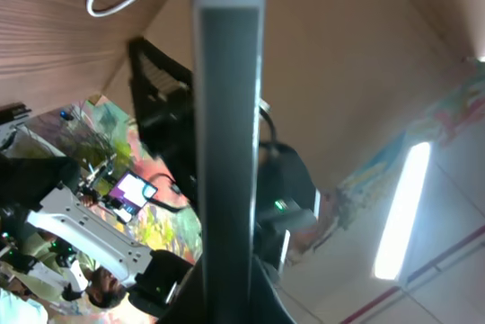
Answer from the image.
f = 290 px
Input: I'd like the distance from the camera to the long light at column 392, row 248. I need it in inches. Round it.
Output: About 80 in
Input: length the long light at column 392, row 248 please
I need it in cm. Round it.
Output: About 102 cm
